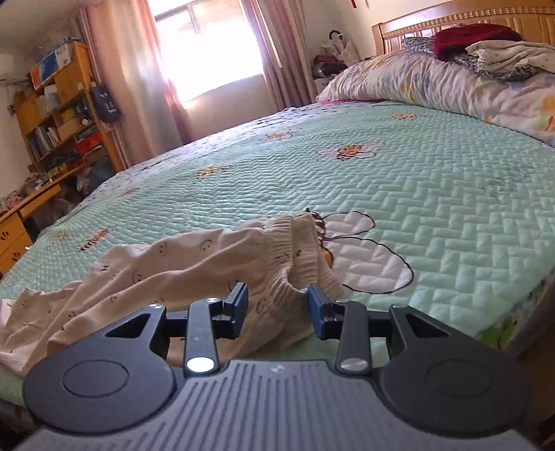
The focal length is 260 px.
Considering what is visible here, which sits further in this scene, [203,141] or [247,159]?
[203,141]

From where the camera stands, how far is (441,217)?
22.0 cm

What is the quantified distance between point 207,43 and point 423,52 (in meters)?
2.835

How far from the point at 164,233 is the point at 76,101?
256.4 centimetres

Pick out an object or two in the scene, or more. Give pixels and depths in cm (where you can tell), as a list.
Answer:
- bedspread (418,181): 29.0 cm
- curtained window (208,44)
- floral duvet (435,82): 60.8 cm
- wooden headboard (393,30): 128.3 cm

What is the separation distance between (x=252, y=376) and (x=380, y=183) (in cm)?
30.9

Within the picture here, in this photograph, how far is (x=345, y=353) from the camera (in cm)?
6.1

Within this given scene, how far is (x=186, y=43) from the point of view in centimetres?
254.2

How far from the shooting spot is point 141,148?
2.213 meters

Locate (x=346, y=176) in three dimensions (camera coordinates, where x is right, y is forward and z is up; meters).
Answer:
(0.100, 0.366, 0.072)

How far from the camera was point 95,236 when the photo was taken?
50.3 cm

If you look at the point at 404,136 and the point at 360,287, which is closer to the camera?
the point at 360,287

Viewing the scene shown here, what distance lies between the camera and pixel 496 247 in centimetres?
16.4

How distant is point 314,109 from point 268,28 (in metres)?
1.528

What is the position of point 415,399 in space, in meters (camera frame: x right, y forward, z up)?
(0.029, 0.040, -0.037)

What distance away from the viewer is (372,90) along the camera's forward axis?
38.89 inches

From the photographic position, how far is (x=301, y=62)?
217.6cm

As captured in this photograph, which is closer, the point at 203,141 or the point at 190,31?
the point at 203,141
